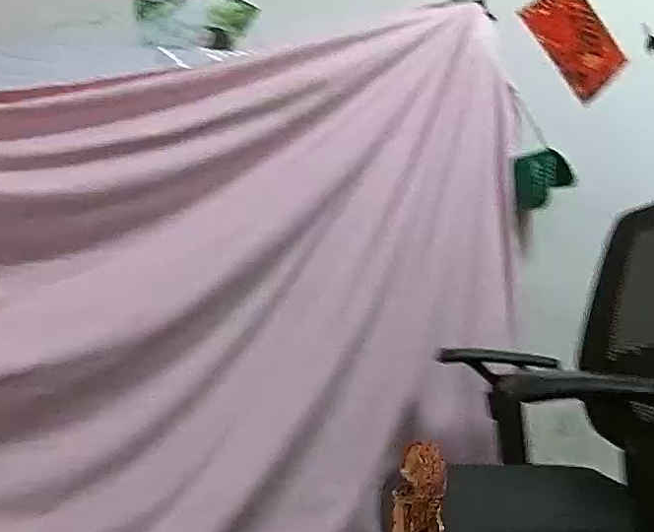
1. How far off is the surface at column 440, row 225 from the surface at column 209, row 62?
~56.5 cm
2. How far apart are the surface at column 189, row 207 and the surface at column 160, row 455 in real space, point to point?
~42.4 cm
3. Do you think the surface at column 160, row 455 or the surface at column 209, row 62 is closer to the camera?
The surface at column 160, row 455
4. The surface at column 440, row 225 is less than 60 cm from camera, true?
No
